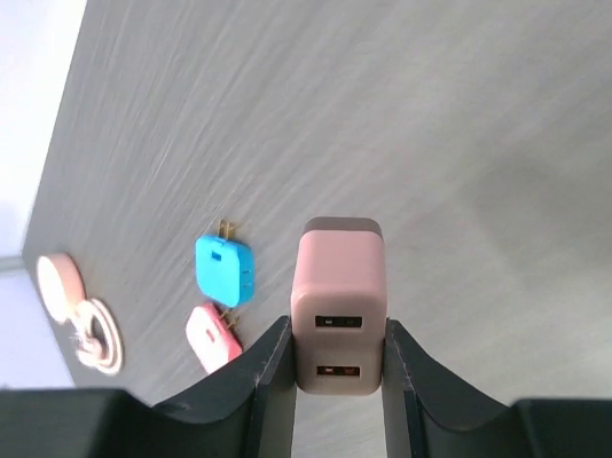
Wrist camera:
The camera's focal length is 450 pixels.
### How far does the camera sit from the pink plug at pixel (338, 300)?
12 cm.

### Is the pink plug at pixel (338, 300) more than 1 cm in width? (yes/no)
Yes

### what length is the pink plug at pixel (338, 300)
My estimate is 5 cm.

